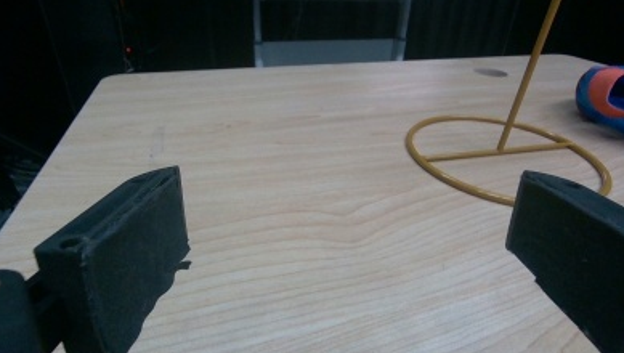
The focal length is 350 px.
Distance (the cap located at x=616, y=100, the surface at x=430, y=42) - 82.8 inches
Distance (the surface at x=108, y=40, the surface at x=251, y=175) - 48.3 inches
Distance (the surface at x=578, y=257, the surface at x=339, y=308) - 4.4 inches
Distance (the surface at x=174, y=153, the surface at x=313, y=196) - 5.1 inches
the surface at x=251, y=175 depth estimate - 10.3 inches
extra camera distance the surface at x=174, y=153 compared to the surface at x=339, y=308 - 4.9 inches
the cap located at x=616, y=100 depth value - 14.1 inches
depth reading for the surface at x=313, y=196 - 9.5 inches
